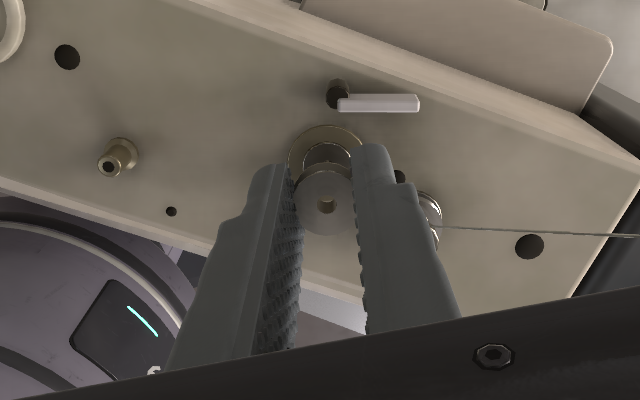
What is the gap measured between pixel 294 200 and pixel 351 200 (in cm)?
1.7

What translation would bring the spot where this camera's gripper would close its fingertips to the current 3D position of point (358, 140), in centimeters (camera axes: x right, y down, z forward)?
(1.1, -1.7, 1.6)

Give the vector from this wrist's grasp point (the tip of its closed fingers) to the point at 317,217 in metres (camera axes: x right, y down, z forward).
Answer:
(-0.003, 0.009, -0.008)

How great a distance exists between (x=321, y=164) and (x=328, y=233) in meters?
0.02

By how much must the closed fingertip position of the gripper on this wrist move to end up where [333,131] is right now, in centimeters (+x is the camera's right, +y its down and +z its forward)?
(0.3, -2.0, 1.5)

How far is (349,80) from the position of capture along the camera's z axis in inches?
7.69

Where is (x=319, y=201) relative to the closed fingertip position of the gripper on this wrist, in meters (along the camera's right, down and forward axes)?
(-0.002, 0.004, -0.003)

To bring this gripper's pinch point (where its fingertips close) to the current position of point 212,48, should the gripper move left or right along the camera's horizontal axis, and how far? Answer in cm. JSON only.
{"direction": "left", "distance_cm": 3.7}

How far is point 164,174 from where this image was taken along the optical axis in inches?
8.24

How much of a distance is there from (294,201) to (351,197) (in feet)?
0.06

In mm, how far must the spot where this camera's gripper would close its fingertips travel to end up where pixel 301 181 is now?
9

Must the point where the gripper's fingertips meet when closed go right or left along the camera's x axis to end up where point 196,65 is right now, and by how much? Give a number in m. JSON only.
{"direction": "left", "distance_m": 0.043}

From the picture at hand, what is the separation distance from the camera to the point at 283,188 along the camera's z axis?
16.5cm

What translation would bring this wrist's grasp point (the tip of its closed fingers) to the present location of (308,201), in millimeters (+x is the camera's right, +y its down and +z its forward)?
(-6, 4, -10)

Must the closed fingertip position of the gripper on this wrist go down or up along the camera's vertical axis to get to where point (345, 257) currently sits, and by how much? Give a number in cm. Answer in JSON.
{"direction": "down", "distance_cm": 2.6}

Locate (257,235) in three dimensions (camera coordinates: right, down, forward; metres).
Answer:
(-0.015, 0.008, 0.136)

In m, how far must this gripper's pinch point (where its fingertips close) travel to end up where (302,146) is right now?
0.03

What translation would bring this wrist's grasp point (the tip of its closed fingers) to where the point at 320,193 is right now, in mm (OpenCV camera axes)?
(-2, 2, -12)

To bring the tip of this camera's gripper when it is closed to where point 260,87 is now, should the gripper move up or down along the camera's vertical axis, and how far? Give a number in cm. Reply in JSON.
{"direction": "up", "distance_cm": 3.4}

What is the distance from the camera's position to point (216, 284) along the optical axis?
11.9 centimetres
